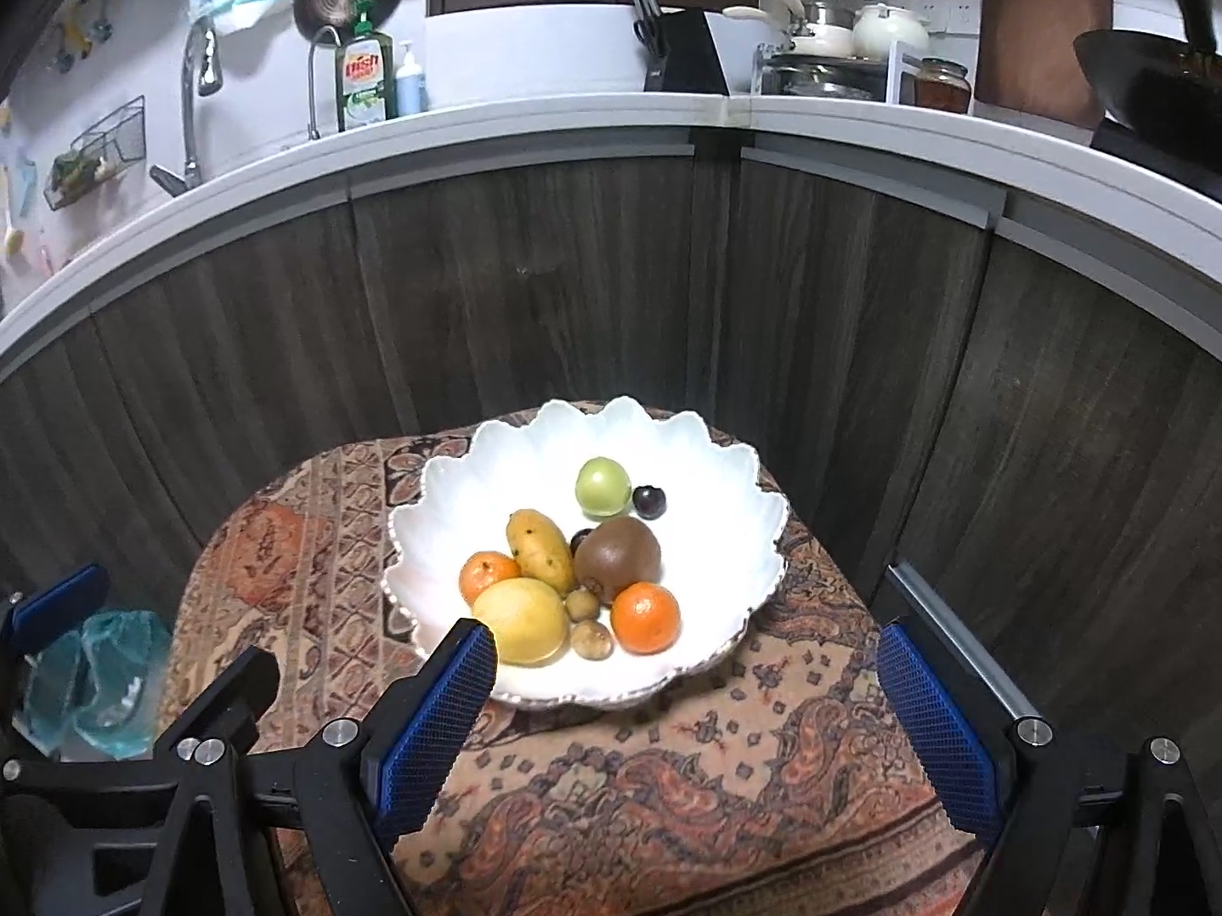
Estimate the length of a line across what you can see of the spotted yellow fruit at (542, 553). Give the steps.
Physical span ~ 4.0 cm
Opposite edges: (516, 564), (568, 544)
Span in the image = sqrt((568 - 516)**2 + (564 - 544)**2) = 56 px
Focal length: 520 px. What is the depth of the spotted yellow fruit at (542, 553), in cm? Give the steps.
Distance = focal length * physical span / span in the image = 520 * 4.0 / 56 = 37.1 cm
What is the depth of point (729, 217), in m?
0.604
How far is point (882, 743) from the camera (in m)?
0.286
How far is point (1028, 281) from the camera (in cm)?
27.6
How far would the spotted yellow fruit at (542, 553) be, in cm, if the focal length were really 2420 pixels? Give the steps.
Distance = focal length * physical span / span in the image = 2420 * 4.0 / 56 = 172.9 cm
